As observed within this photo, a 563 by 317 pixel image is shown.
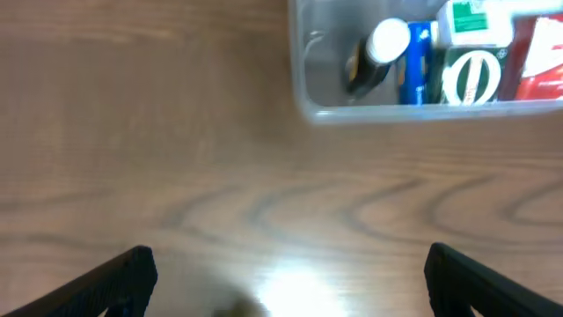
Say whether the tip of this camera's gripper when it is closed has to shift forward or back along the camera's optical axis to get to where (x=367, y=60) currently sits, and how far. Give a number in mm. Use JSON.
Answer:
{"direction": "forward", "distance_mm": 155}

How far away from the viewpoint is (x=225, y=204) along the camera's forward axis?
0.333m

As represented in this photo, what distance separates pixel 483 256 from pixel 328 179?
0.202 meters

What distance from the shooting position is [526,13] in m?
0.285

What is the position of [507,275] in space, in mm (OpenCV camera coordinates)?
(259, 135, 329)

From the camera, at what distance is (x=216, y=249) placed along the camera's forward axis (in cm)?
33.0

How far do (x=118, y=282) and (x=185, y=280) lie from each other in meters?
0.282

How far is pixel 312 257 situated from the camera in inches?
12.97

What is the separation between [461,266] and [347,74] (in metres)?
0.303

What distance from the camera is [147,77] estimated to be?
0.343 m

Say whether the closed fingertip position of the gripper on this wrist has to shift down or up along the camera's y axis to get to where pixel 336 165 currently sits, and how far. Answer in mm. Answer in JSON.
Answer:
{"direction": "up", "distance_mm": 26}

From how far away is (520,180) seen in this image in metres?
0.336

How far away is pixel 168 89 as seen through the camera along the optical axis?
0.342 meters

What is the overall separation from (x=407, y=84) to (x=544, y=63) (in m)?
0.119

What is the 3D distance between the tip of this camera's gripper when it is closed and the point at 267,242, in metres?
0.244

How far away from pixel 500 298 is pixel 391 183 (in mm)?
287

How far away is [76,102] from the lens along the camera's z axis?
0.341m

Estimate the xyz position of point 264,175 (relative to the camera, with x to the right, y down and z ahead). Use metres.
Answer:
(-0.023, 0.019, 0.336)

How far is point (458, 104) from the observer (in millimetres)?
283

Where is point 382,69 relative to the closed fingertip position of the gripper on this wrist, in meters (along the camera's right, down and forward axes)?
(0.088, -0.114, 0.158)

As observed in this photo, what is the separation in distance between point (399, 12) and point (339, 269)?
1.042ft

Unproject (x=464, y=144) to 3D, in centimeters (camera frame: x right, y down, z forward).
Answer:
(21.6, -1.7, 33.9)
